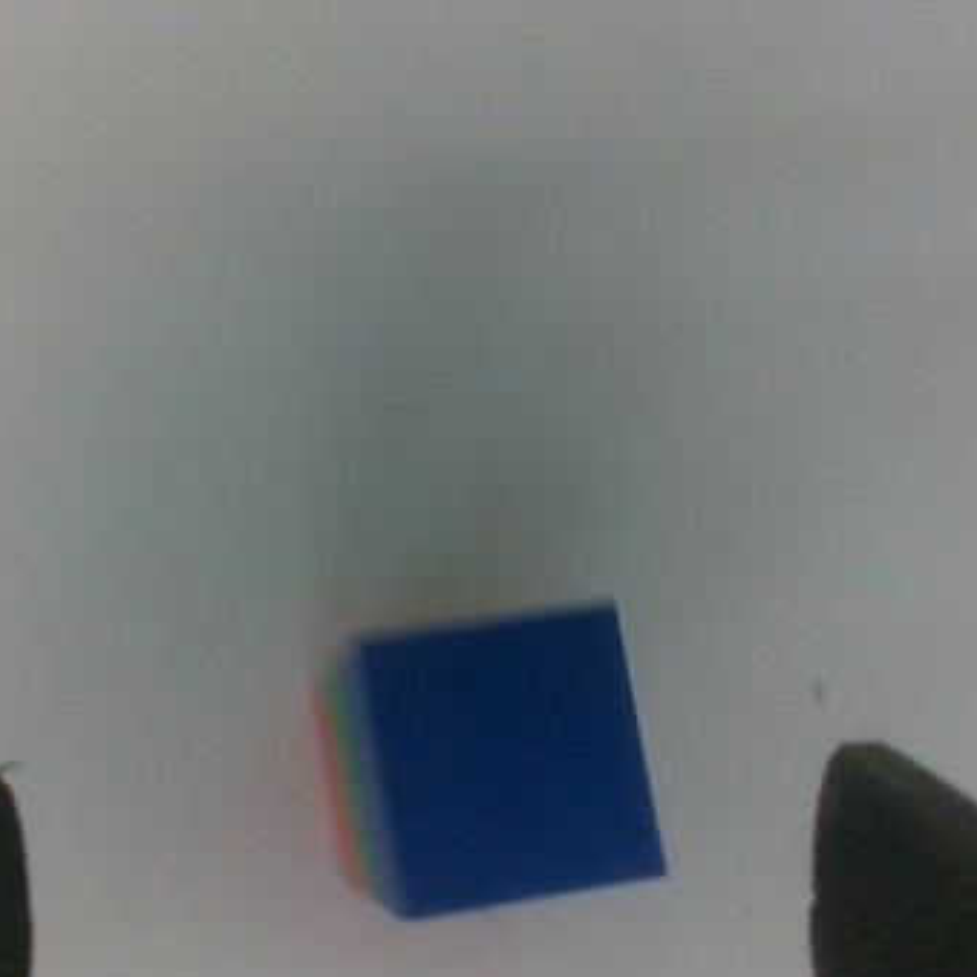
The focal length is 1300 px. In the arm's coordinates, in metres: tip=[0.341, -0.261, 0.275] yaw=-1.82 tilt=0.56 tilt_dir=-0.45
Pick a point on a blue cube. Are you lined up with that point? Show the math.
Blue cube: pixel (505, 756)
Going straight down, the gripper lands at: (309, 779)
Offset right in the picture ≈ 0.032 m
Offset up in the picture ≈ 0.005 m
Picture right, in the arm's axes = (cos(yaw), sin(yaw)) = (cos(-1.82), sin(-1.82)) = (-0.247, -0.969)
Picture up, in the arm's axes = (-sin(yaw), cos(yaw)) = (0.969, -0.247)
Move = offset right × picture right + offset up × picture up = 0.032 × (-0.247, -0.969) + 0.005 × (0.969, -0.247) = (-0.003, -0.032) m
New position = tip + move = (0.341, -0.261) + (-0.003, -0.032) = (0.338, -0.293) m
Length of the move = √((-0.003)² + (-0.032)²) = 0.032 m
Lined up (within 0.02 m)? 0.032 ≥ 0.02, so no
